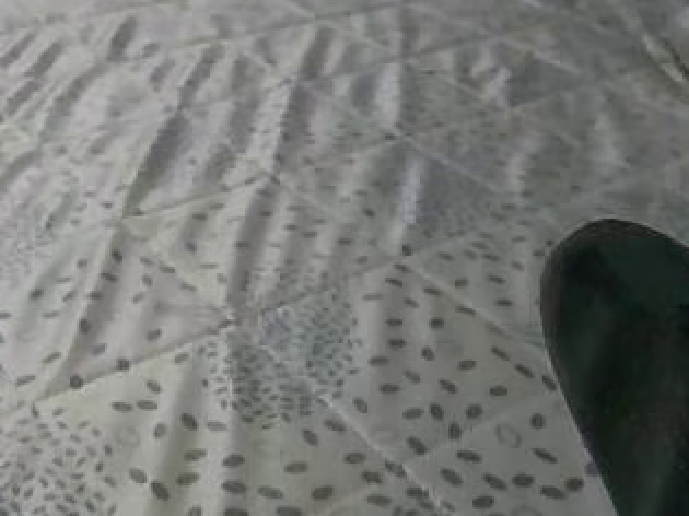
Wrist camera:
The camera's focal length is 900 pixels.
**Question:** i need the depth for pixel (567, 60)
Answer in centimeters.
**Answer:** 69

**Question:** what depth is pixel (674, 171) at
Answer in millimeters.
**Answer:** 566

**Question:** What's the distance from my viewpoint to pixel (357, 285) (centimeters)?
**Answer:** 43

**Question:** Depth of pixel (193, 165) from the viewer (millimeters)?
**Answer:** 507

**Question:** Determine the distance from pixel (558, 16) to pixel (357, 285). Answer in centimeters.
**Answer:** 44

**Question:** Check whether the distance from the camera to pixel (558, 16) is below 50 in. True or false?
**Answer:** True.

